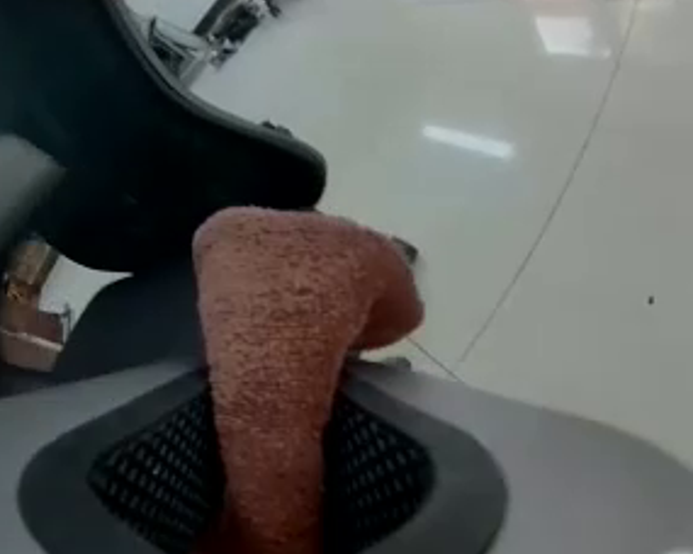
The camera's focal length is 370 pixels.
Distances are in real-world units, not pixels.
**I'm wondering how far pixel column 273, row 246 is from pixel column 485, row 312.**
57.3 cm.

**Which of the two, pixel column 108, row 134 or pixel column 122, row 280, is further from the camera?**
Pixel column 122, row 280.

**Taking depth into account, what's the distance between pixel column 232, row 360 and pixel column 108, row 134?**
33.3 cm.

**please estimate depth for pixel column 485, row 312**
60.5 cm.

